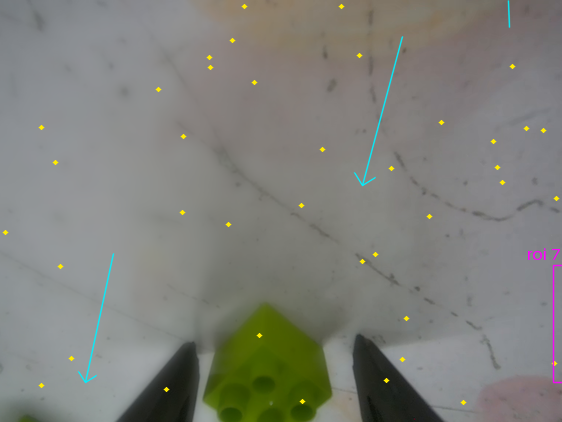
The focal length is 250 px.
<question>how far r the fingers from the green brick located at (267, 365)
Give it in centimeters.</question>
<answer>About 2.1 cm straight-line.</answer>
